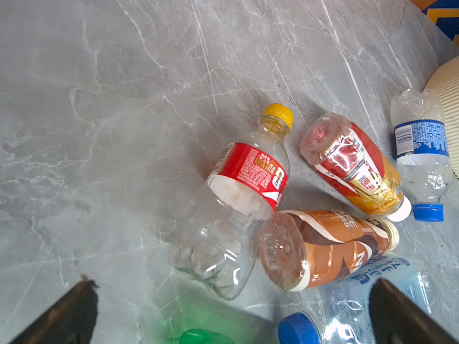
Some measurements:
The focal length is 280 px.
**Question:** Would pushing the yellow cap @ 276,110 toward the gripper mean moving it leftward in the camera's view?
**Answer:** yes

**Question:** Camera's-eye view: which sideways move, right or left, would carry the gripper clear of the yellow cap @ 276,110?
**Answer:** left

